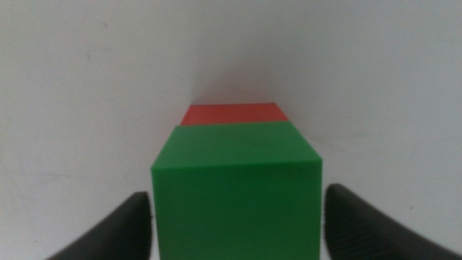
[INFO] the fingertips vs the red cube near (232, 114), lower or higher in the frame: lower
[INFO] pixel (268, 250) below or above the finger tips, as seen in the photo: below
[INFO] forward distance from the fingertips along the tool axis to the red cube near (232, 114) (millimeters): 58
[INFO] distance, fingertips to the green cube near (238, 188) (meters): 0.025
